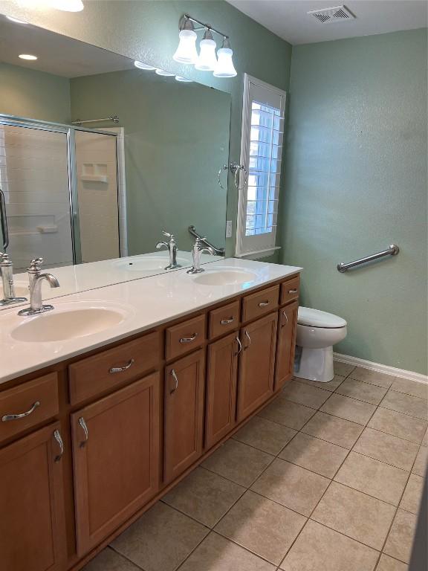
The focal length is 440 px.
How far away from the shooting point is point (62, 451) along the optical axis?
1348 mm

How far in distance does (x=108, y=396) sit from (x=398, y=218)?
8.16ft

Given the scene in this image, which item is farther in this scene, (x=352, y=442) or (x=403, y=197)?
(x=403, y=197)

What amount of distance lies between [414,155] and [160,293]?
209cm

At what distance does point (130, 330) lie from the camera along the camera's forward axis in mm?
1520

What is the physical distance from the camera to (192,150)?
8.48 ft

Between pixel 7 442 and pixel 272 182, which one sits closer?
pixel 7 442

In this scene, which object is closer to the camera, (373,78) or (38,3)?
(38,3)

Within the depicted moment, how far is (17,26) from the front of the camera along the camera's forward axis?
1598 millimetres

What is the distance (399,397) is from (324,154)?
6.06 ft

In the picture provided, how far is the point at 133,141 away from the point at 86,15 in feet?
1.81

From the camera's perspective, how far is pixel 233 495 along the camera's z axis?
199 centimetres

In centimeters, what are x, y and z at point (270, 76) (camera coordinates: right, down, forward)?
(41, -149, 312)

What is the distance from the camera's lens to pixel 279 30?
2994mm

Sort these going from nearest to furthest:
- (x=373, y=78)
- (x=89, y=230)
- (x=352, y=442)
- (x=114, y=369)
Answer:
(x=114, y=369)
(x=89, y=230)
(x=352, y=442)
(x=373, y=78)

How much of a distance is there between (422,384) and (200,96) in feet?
8.21

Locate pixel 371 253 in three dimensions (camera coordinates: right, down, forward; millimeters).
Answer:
(1175, -235, 3258)

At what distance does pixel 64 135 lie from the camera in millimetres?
1831

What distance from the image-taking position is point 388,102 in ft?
9.93

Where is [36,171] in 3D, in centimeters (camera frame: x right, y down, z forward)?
(-71, -45, 174)

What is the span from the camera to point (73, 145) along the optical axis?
6.14 feet

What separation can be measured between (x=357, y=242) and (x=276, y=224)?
0.64 meters

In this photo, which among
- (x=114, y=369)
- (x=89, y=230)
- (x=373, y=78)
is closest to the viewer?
(x=114, y=369)
